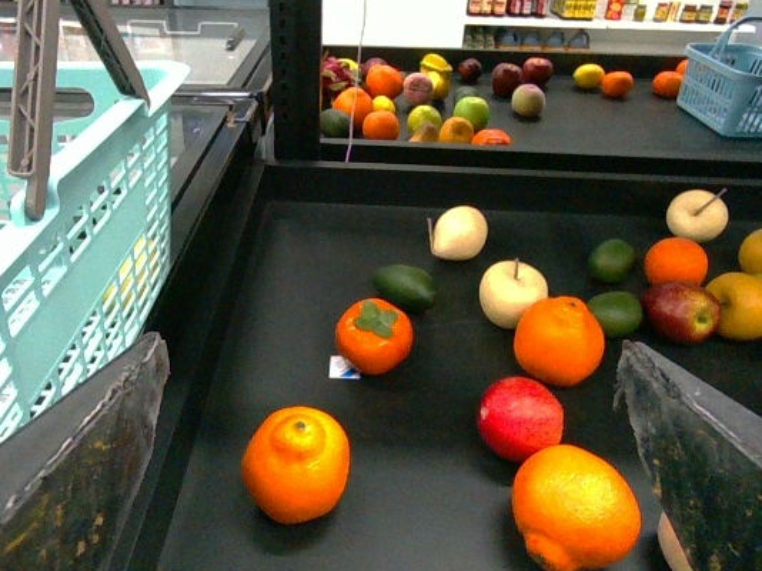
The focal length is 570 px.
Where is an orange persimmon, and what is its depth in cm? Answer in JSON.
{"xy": [374, 336], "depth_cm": 62.4}
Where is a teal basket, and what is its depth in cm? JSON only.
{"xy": [29, 247], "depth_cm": 23.7}
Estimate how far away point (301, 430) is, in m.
0.474
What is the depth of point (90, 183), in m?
0.317
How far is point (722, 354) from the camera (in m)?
0.690
